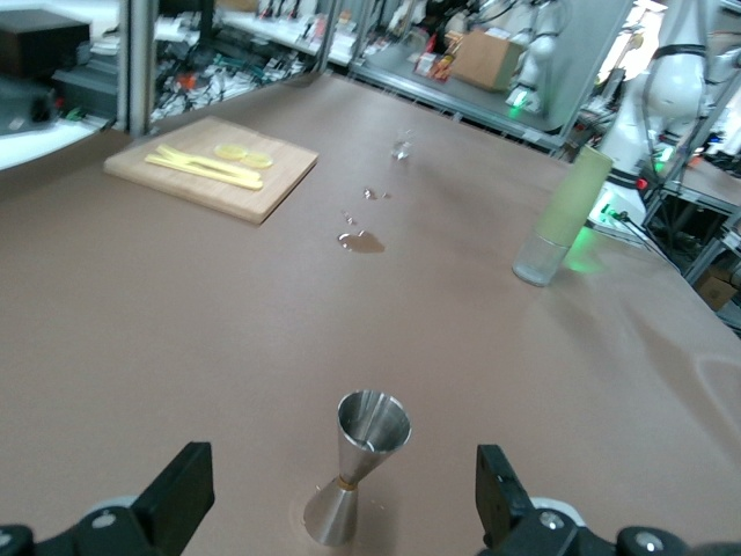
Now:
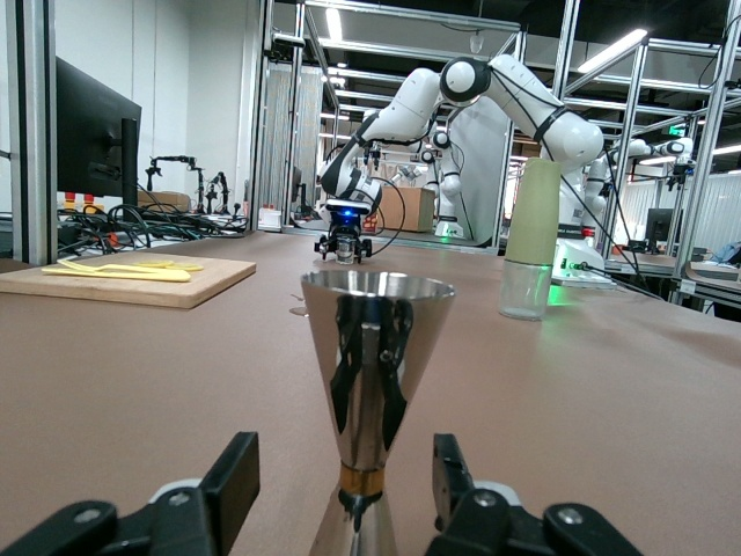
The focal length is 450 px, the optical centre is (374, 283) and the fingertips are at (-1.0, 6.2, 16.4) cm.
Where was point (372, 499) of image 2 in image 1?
[351, 490]
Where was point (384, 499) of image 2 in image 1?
[357, 490]
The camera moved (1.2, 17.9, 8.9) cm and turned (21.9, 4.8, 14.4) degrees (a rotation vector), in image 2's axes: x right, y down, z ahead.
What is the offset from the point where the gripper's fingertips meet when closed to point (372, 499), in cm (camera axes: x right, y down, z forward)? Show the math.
In image 1: (351, 490)
Lens distortion: small
Corrected for the turn = (351, 490) rotated by (-21.9, -4.8, -14.4) degrees = (395, 763)
Shift in y = 763 - 499 = 264 px
Pixels from centre = 763 - 283 = 480 px
Depth = (focal length · move down - pixels from centre · move ahead) / shift = (450 · 17.9 - 480 · 8.9) / 264 = (8055 - 4272) / 264 = 3783 / 264 = 14.3 cm
Right of the camera = (x - centre x) · depth / focal length = (372 - 374) · 14.3 / 450 = -0.1 cm
Down from the camera = (y - centre y) · depth / focal length = (499 - 283) · 14.3 / 450 = 6.9 cm
Offset = (right, down, depth) - fingertips = (-0.1, 6.9, 14.3) - (-1.0, 6.2, 16.4) = (0.9, 0.7, -2.1) cm
Between the fingers? yes
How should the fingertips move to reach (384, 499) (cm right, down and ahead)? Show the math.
In image 1: (357, 490)
Lens distortion: small
Corrected for the turn = (357, 490) rotated by (-21.9, -4.8, -14.4) degrees = (403, 760)
Shift in y = 760 - 499 = 261 px
Pixels from centre = 760 - 283 = 477 px
Depth = (focal length · move down - pixels from centre · move ahead) / shift = (450 · 17.9 - 477 · 8.9) / 261 = (8055 - 4245.3) / 261 = 3809.7 / 261 = 14.6 cm
Right of the camera = (x - centre x) · depth / focal length = (384 - 374) · 14.6 / 450 = 0.3 cm
Down from the camera = (y - centre y) · depth / focal length = (499 - 283) · 14.6 / 450 = 7.0 cm
Offset = (right, down, depth) - fingertips = (0.3, 7.0, 14.6) - (-1.0, 6.2, 16.4) = (1.3, 0.8, -1.8) cm
Between the fingers? yes
